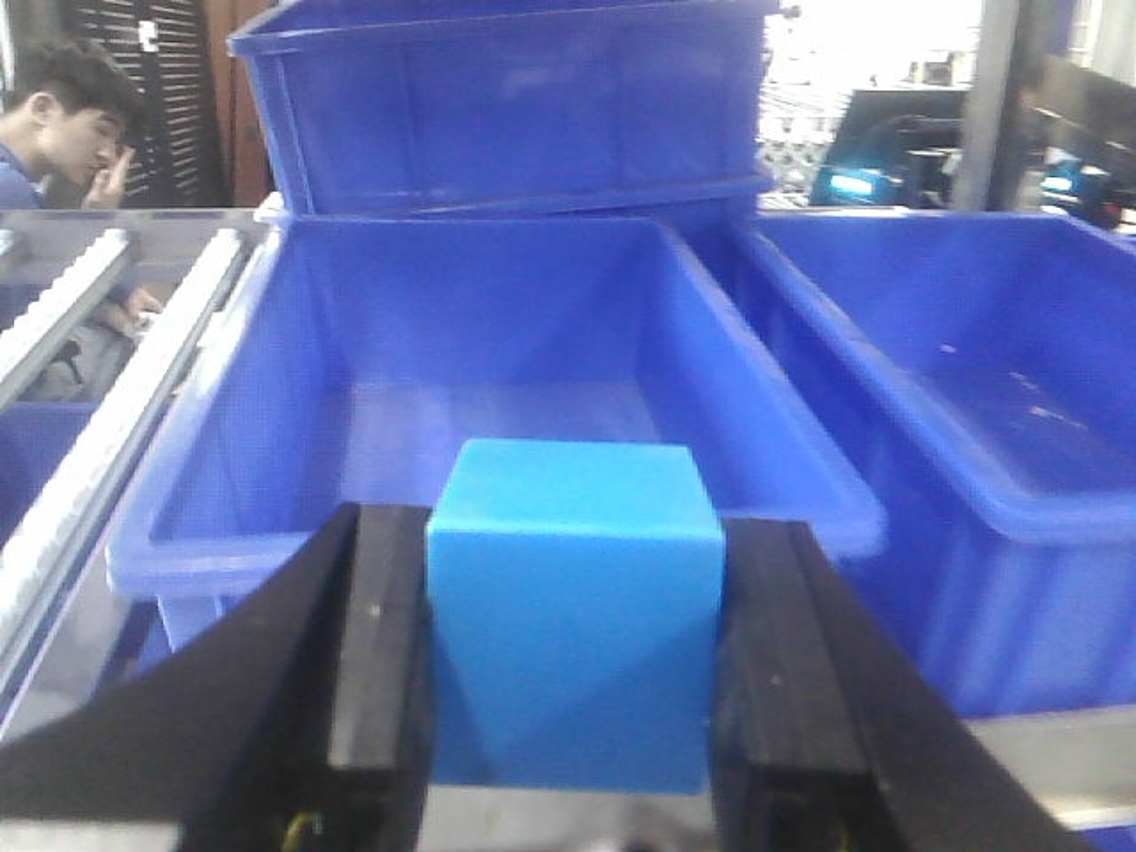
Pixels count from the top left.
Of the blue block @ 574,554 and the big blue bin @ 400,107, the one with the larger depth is the big blue bin.
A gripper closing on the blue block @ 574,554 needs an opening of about 3 centimetres.
